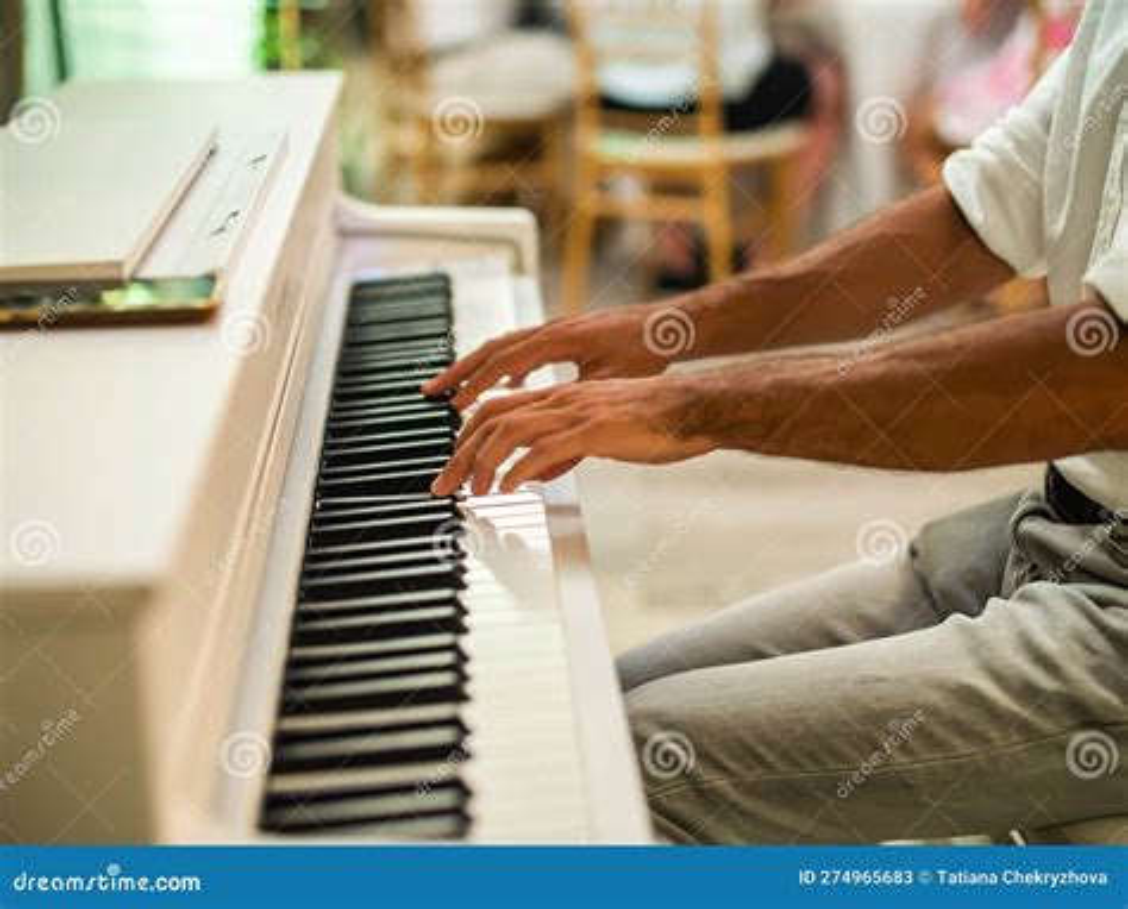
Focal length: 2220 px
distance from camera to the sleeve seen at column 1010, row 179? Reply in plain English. I'd say 1.81 m.
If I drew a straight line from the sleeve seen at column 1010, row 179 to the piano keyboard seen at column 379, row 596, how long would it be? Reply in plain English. Looks like 0.65 m.
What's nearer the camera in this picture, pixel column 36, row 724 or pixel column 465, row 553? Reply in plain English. pixel column 36, row 724
